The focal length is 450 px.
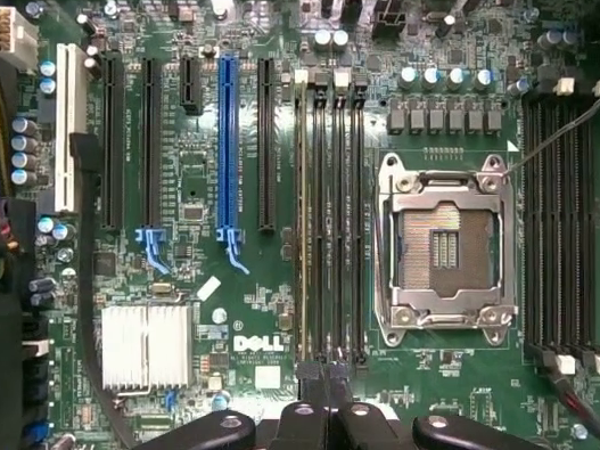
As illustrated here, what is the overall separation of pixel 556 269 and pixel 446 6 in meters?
0.157

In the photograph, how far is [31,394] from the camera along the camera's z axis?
22.9 centimetres

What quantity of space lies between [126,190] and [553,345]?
244 mm

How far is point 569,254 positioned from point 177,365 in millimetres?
218

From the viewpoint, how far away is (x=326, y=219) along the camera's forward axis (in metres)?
0.241

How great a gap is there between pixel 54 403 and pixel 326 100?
0.719 feet

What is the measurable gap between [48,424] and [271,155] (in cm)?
18.8

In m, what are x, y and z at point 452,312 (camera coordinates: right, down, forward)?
(0.081, 0.047, 0.236)

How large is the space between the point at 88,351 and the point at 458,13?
0.272 m

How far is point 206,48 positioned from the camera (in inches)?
9.56

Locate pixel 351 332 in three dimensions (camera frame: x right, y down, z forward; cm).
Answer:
(2.7, 5.7, 23.8)

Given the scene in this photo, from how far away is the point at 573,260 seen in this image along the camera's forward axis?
0.241 m

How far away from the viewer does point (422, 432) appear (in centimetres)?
9.6

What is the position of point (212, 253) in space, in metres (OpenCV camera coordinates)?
(-0.047, 0.015, 0.242)

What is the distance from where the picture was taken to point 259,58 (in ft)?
0.779

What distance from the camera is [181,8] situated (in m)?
0.248

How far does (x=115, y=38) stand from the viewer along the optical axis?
247mm

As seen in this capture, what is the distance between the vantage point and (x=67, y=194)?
0.227m
